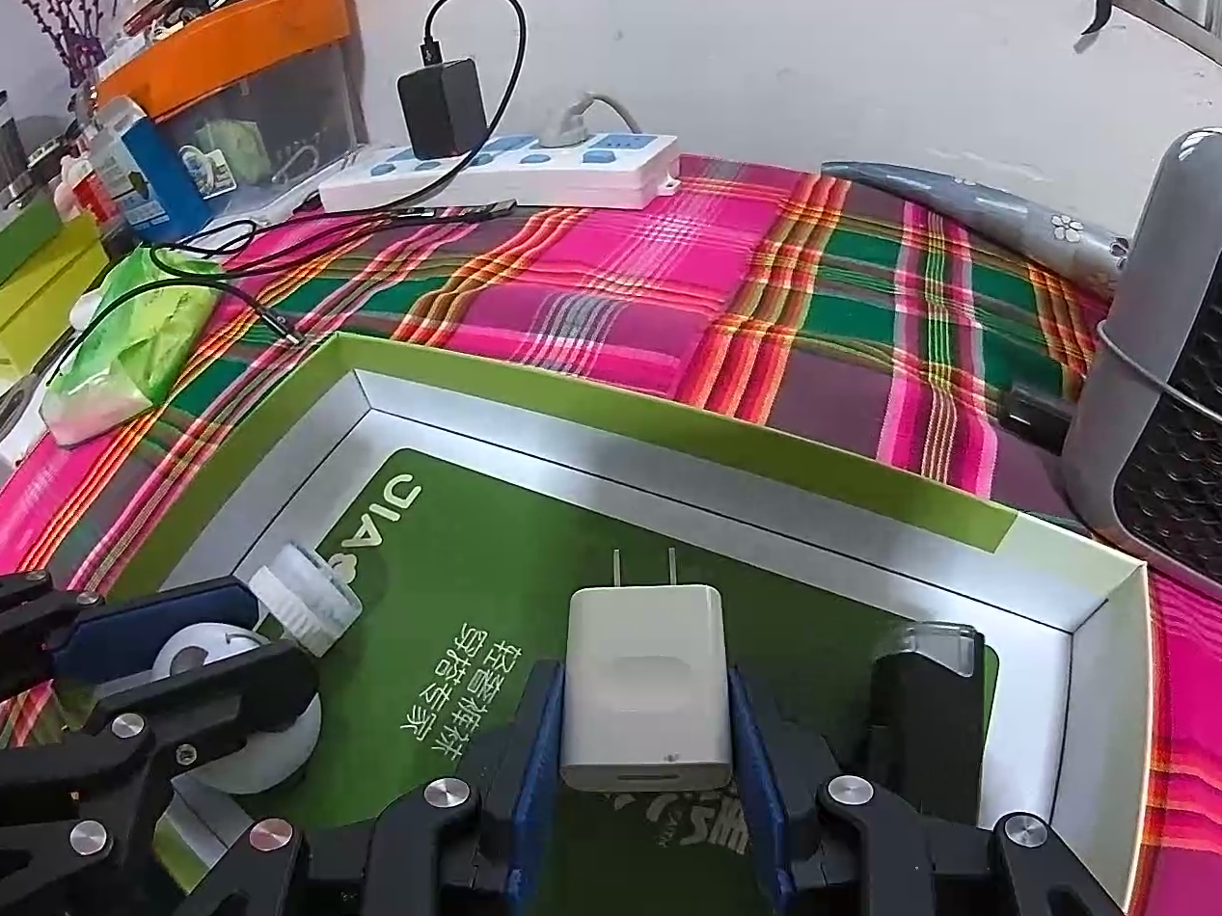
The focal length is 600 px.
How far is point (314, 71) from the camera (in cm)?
38.4
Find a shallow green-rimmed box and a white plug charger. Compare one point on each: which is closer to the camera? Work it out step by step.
Shallow green-rimmed box: pixel (645, 453), depth ≈ 15.1 cm
White plug charger: pixel (645, 685), depth ≈ 11.1 cm
Comparison: 11.1 < 15.1
Closer to the camera: white plug charger
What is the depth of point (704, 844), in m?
0.109
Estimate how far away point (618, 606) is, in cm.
12.3
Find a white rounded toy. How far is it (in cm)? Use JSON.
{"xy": [259, 742], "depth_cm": 10.6}
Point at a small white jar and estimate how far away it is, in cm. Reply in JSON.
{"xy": [308, 598], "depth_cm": 12.3}
